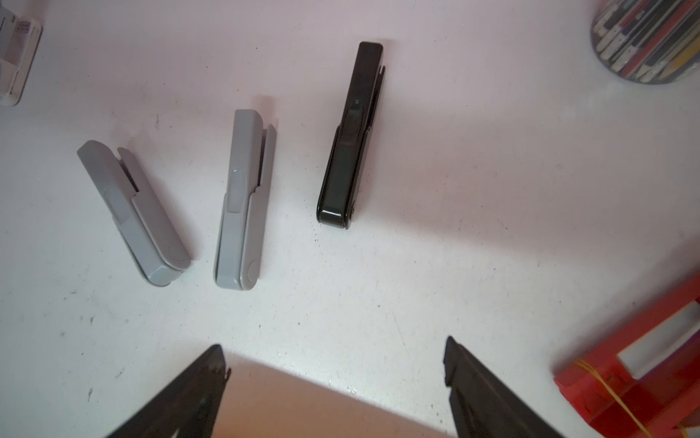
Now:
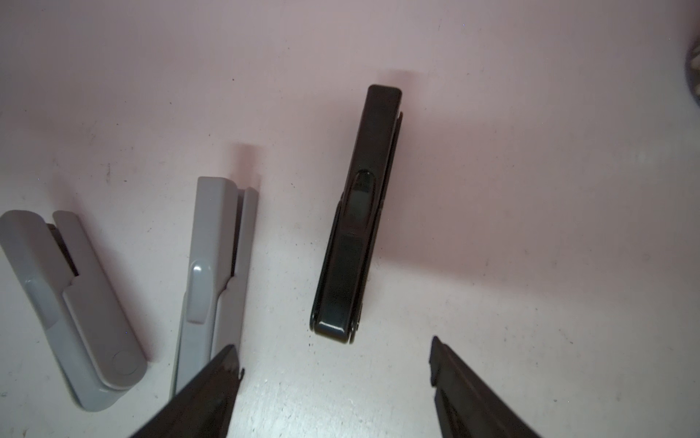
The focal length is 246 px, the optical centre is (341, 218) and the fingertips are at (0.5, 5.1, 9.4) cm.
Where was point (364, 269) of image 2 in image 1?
[355, 171]
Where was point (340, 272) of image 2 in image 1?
[339, 173]
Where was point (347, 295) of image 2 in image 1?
[343, 187]
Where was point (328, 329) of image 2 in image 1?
[329, 215]
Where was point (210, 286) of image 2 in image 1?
[245, 186]
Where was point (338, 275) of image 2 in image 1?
[337, 172]
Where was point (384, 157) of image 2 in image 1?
[370, 91]
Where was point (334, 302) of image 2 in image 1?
[335, 194]
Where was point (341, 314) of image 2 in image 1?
[339, 202]
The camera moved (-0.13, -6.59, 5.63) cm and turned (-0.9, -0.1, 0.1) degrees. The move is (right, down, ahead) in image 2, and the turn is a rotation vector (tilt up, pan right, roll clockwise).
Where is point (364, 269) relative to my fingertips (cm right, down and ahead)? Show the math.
In image 1: (355, 171)
Lens distortion: small, but non-square pixels can throw off triangulation
Depth by eye ≈ 14.2 cm
Right of the camera ≈ 1.3 cm
Down from the camera ≈ 2.7 cm
From the fingertips = (right, down, depth) - fingertips = (1.3, 2.7, 14.2) - (0.5, 5.1, 9.4) = (0.8, -2.4, 4.8) cm
Between the fingers? no
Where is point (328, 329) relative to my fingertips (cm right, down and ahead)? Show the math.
In image 1: (329, 215)
Lens distortion: small
Without the rotation = (329, 215) rotated by (0.9, 0.1, -0.1) degrees = (329, 211)
Shift in y = 211 - 329 = -118 px
Pixels from centre = 211 - 218 = -7 px
Depth = (focal length · move down - pixels from centre · move ahead) / shift = (246 · (-6.59) - (-7) · 5.63) / (-118) = (-1621.14 - (-39.41)) / (-118) = -1581.73 / (-118) = 13.4 cm
Right of the camera ≈ -0.7 cm
Down from the camera ≈ 5.6 cm
From the fingertips = (right, down, depth) - fingertips = (-0.7, 5.6, 13.4) - (0.5, 5.1, 9.4) = (-1.2, 0.5, 4.0) cm
Between the fingers? no
